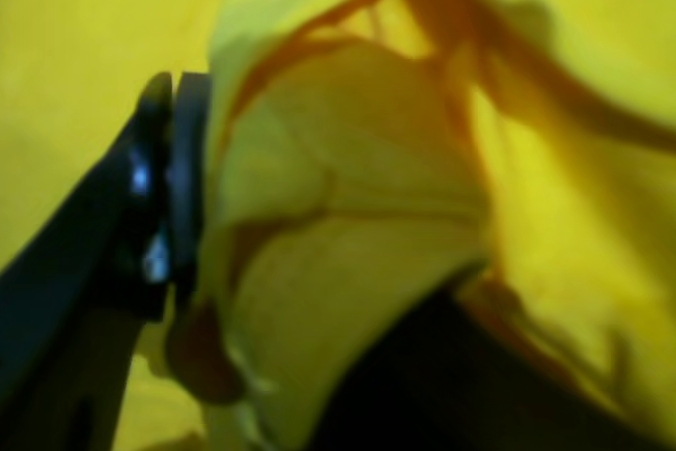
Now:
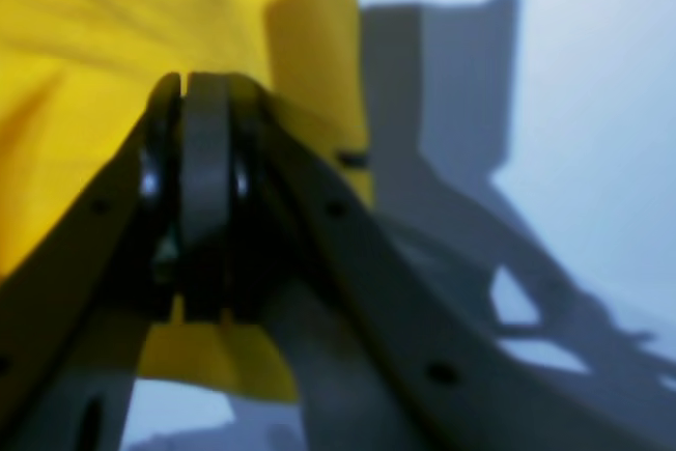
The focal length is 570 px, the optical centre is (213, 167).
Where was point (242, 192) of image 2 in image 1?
moved
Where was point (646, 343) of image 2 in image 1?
out of view
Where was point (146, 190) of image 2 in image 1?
on the gripper
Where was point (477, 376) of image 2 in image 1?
on the gripper
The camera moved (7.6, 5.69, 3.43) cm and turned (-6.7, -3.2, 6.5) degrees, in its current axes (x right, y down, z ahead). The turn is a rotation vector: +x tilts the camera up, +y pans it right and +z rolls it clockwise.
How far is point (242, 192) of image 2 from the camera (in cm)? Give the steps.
Match in image 1: it moved, so can't triangulate
Depth ≈ 9.1 cm
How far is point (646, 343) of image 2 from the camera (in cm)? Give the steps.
Match in image 1: out of view, so can't triangulate
Depth ≈ 10.9 cm
